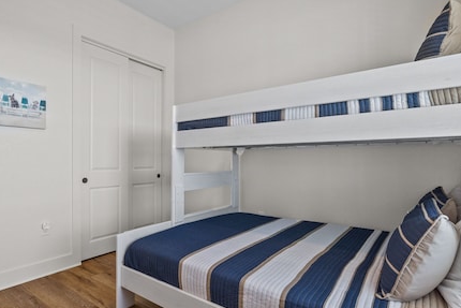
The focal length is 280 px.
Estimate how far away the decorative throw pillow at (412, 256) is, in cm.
97.1
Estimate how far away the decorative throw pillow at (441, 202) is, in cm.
123.7
